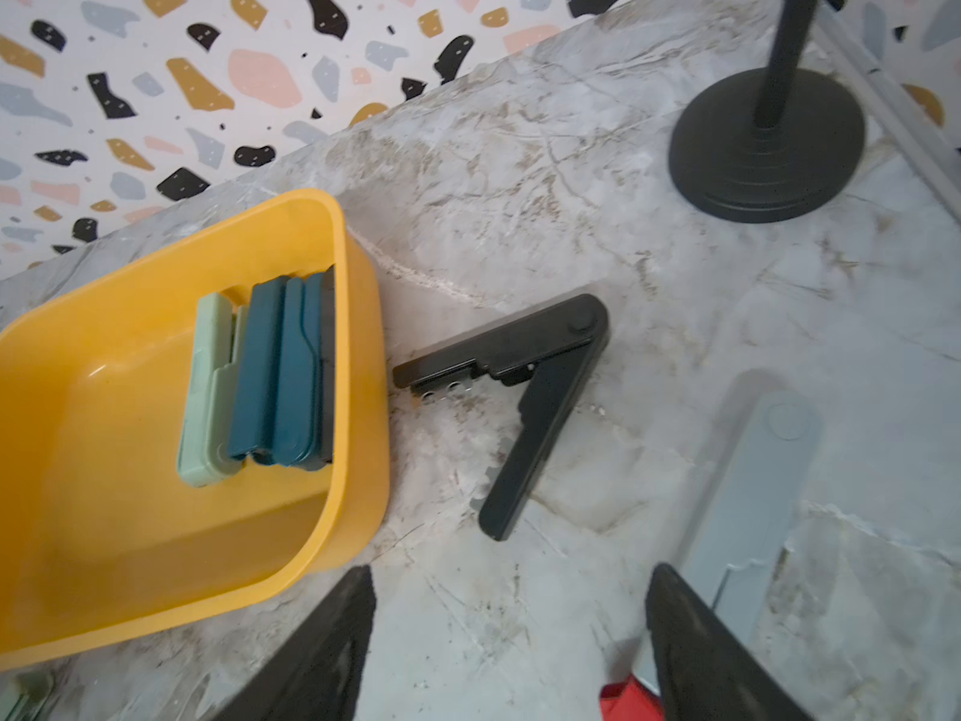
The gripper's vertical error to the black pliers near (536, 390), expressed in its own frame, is 1.3 in down.
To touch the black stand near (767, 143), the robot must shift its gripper 6.3 in to the right, 3.4 in up and 8.8 in forward.
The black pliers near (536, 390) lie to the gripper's right.
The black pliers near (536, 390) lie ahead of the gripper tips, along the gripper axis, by 5.6 in.
